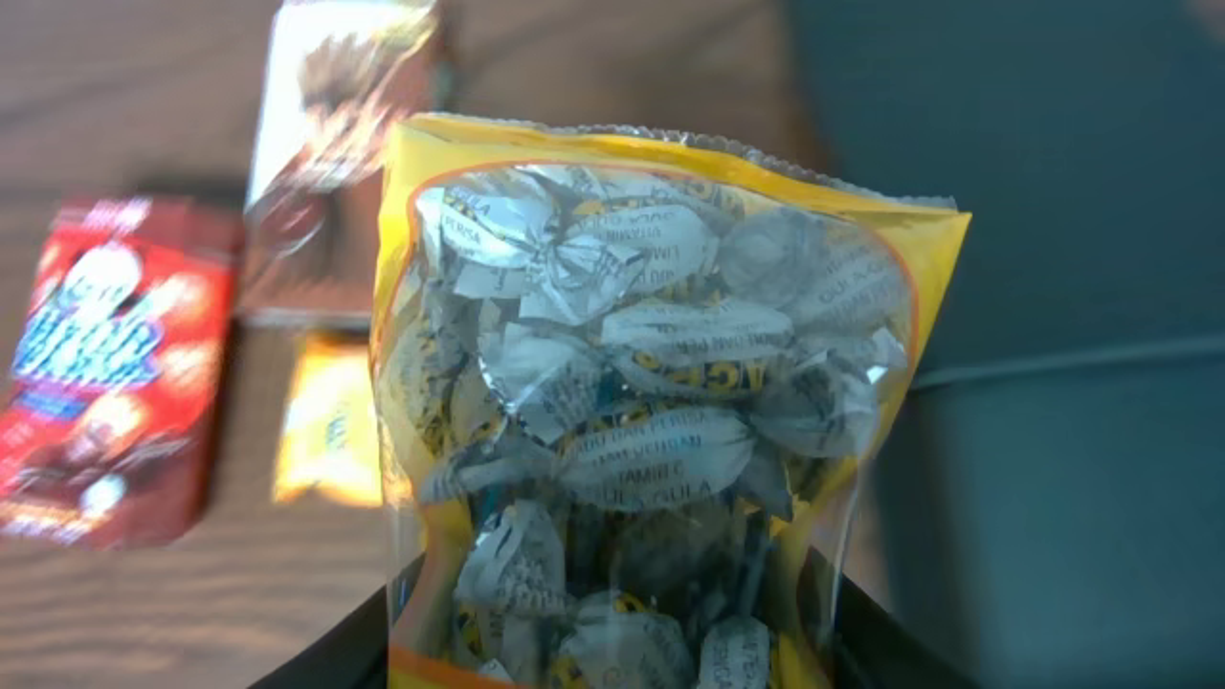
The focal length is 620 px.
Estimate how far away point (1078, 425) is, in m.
0.271
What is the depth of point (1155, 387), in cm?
27.2
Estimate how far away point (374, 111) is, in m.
0.273
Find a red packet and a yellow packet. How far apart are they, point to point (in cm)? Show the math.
Red packet: pixel (117, 362), depth ≈ 25.0 cm
Yellow packet: pixel (330, 441), depth ≈ 25.6 cm
Offset across the image ≈ 9.0 cm
Depth offset = 25.6 - 25.0 = 0.6 cm
Straight-line distance = √(offset across the image² + depth offset²) = √(9.0² + 0.6²) = 9.0 cm
